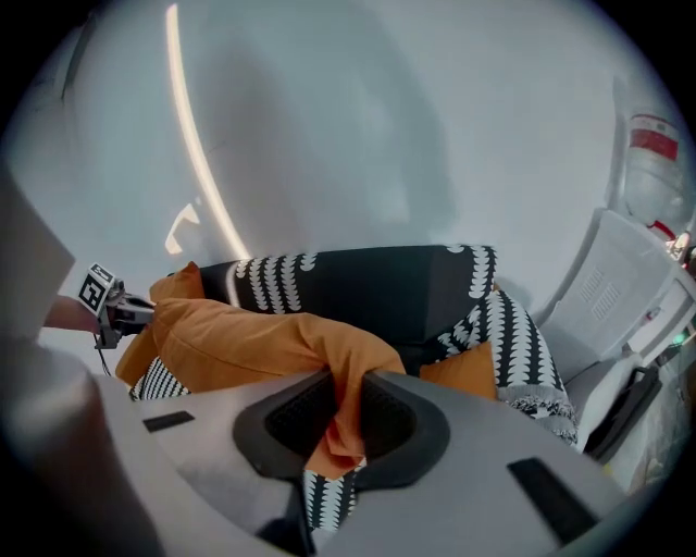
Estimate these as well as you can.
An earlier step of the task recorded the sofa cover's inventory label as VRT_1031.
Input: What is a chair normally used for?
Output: Sitting on.
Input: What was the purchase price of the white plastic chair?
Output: The price of the chair cannot be determined from the photo.
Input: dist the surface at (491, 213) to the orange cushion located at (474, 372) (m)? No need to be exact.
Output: Roughly 0.40 m.
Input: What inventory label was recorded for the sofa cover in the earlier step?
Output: The recorded inventory label was VRT_1031.
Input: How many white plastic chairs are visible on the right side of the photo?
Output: There is one white plastic chair visible.
